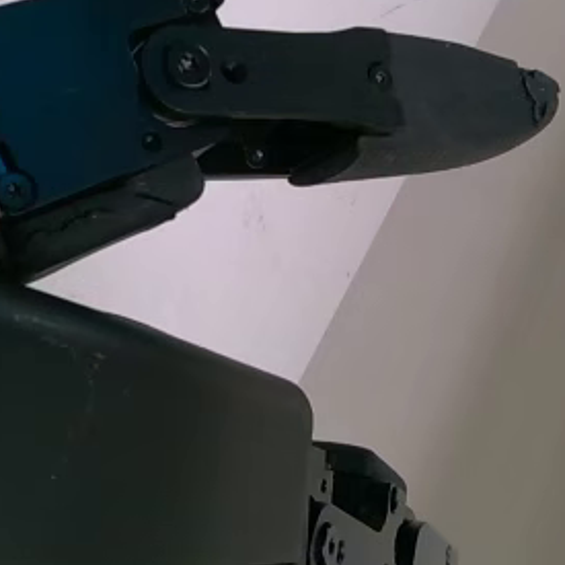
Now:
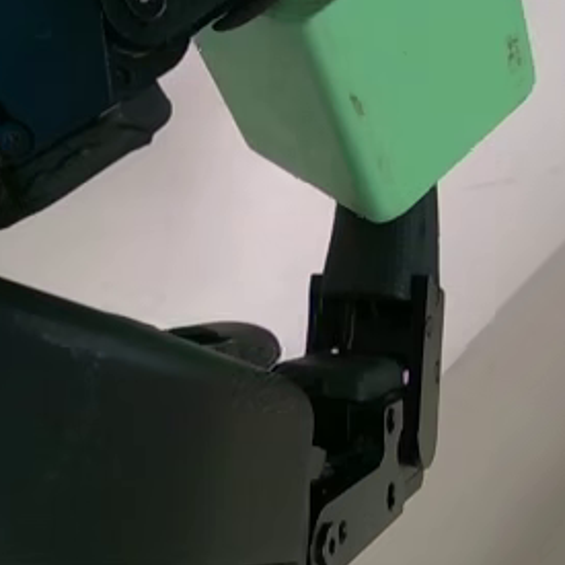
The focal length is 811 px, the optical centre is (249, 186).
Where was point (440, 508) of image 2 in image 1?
[425, 308]
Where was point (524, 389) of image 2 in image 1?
[474, 181]
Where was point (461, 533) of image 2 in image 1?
[449, 323]
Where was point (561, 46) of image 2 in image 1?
out of view
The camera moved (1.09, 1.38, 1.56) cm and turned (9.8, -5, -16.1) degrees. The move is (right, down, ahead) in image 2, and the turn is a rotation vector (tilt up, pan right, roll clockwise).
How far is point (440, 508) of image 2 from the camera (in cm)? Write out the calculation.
In image 1: (425, 308)
Lens distortion: small
With the camera's turn undone = (425, 308) rotated by (-9.8, 5, 16.1) degrees = (446, 516)
Shift in y = 516 − 508 = 8 px, too small to triangulate
Estimated depth ≈ 98.7 cm
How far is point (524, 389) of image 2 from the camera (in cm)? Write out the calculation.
In image 1: (474, 181)
Lens distortion: small
With the camera's turn undone = (474, 181) rotated by (-9.8, 5, 16.1) degrees = (529, 398)
Shift in y = 398 − 389 = 9 px, too small to triangulate
Estimated depth ≈ 109.9 cm
